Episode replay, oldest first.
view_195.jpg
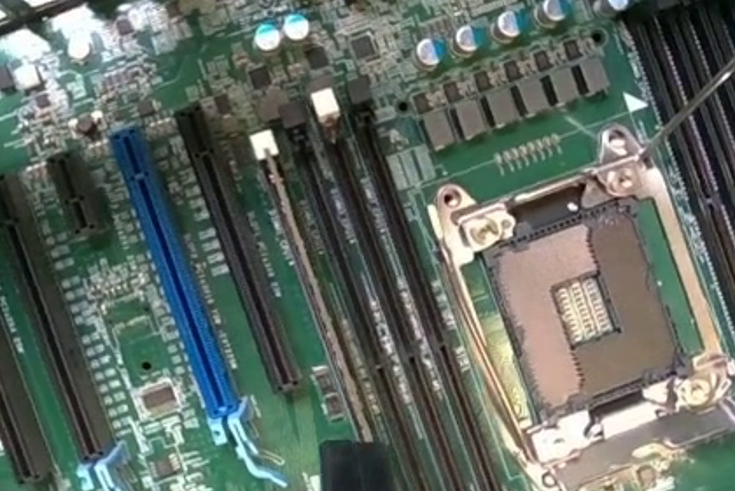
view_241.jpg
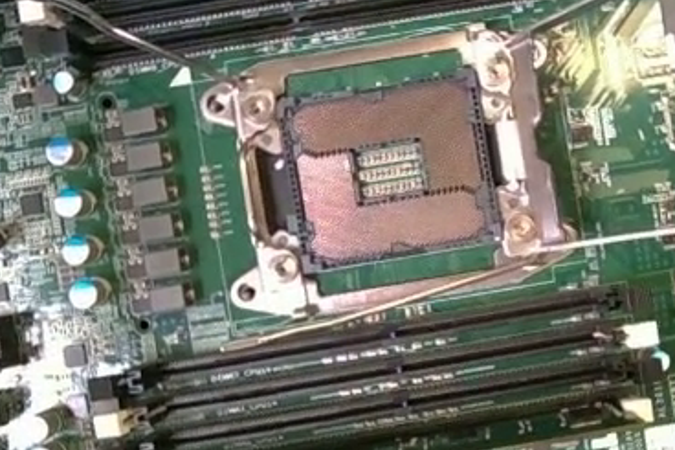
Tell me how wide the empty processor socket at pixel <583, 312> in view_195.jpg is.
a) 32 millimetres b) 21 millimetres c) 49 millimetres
c) 49 millimetres
